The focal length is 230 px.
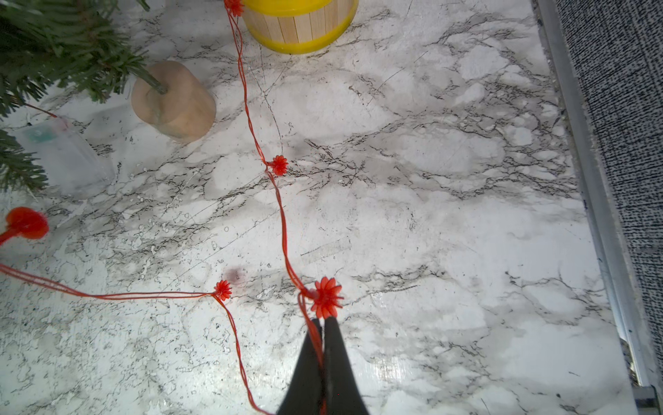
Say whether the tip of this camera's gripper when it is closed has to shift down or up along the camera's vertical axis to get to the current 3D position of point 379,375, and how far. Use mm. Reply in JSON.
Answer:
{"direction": "down", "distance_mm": 116}

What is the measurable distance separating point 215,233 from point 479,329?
1.004 feet

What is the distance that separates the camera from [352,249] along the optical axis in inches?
10.36

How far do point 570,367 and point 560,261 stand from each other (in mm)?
95

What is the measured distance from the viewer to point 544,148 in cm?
27.1

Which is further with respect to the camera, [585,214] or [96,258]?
[96,258]

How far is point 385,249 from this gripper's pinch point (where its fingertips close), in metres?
0.180

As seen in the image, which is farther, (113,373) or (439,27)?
(439,27)

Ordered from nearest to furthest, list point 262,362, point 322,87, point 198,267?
point 262,362
point 198,267
point 322,87

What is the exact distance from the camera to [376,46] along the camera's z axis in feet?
1.000

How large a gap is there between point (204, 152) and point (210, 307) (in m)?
0.176

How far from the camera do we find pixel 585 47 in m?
0.313

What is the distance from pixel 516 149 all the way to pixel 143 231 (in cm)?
45.8

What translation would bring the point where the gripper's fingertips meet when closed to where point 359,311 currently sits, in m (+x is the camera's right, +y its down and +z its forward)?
(0.039, 0.060, 0.156)

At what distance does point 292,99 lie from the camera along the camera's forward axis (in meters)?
0.300

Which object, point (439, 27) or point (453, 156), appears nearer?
point (453, 156)

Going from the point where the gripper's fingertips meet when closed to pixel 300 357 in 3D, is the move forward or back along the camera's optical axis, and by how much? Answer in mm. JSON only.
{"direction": "back", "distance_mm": 22}

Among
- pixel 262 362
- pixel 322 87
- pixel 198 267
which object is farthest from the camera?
pixel 322 87

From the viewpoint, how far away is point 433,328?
0.798ft

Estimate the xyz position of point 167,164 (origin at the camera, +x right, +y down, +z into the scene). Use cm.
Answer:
(-20.0, -4.5, 29.8)

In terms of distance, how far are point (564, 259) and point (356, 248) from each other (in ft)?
0.730

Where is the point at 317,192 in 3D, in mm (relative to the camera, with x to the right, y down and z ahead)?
(-6, -11, 278)

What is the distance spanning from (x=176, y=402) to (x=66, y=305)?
0.567 feet

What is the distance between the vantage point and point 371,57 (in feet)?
0.992

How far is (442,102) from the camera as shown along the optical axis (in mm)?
287

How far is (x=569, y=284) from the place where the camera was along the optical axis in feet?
0.801

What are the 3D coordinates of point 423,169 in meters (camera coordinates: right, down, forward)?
(0.119, -0.035, 0.274)
